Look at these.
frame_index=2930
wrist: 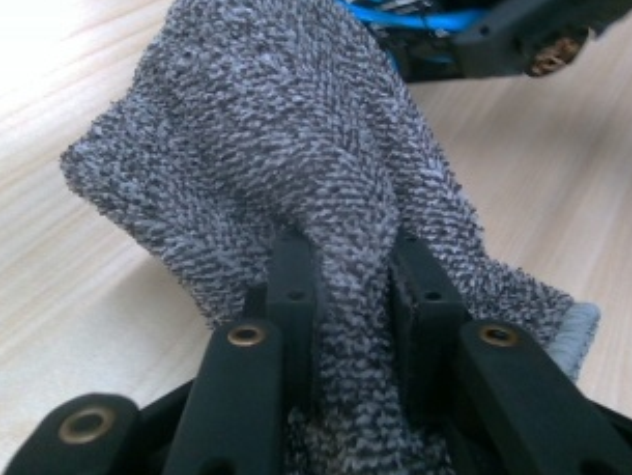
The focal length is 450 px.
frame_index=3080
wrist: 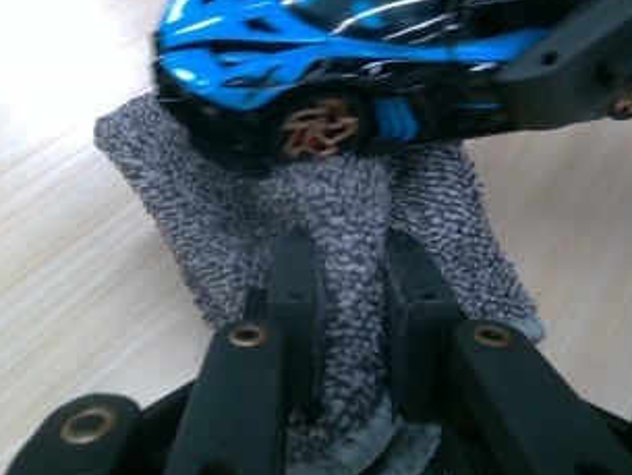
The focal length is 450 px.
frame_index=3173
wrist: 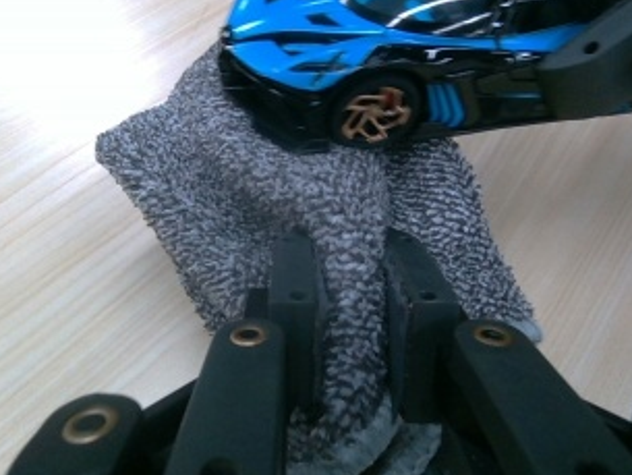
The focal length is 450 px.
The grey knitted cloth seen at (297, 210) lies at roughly 0.095 m from the camera.
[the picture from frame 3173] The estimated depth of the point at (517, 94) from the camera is 0.112 m.
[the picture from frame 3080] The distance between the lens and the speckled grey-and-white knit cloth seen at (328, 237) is 0.089 m.
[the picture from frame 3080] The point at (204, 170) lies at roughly 0.117 m from the camera.
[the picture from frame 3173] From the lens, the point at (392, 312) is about 0.082 m away.
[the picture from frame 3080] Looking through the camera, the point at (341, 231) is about 0.089 m away.
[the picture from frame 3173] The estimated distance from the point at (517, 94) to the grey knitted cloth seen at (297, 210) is 0.063 m.
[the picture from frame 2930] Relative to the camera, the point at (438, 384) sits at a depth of 0.076 m.
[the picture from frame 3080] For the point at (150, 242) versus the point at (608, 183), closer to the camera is the point at (150, 242).
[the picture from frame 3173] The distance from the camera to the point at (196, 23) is 0.269 m.
